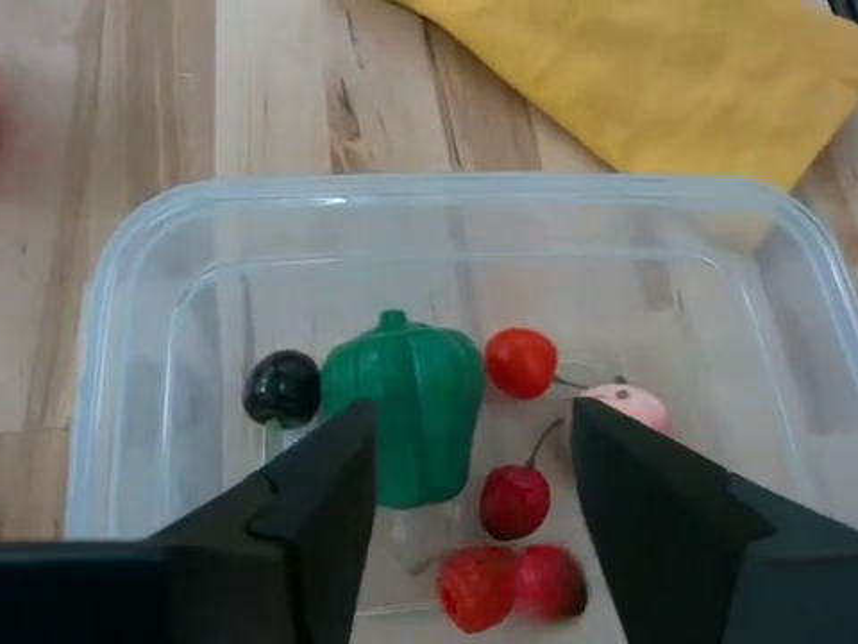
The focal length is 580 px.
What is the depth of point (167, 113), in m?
0.227
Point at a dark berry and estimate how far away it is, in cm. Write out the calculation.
Position in the image: (283, 383)
Endpoints: (282, 351), (282, 428)
Apparent size = 428 - 351 = 77 px
Physical size ~ 2.4 cm
Depth = focal length * physical size / apparent size = 580 * 2.4 / 77 = 18.1 cm
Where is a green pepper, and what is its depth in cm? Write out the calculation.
Position in the image: (403, 410)
Endpoints: (321, 394), (474, 425)
Apparent size = sqrt((474 - 321)**2 + (425 - 394)**2) = 156 px
Physical size ~ 4.5 cm
Depth = focal length * physical size / apparent size = 580 * 4.5 / 156 = 16.7 cm
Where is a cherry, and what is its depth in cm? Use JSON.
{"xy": [517, 501], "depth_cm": 17.9}
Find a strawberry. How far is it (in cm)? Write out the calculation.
Position in the image: (478, 587)
Endpoints: (437, 589), (513, 589)
Apparent size = 513 - 437 = 76 px
Physical size ~ 2.2 cm
Depth = focal length * physical size / apparent size = 580 * 2.2 / 76 = 16.8 cm
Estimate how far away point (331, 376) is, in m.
0.164
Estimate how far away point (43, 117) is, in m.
0.218
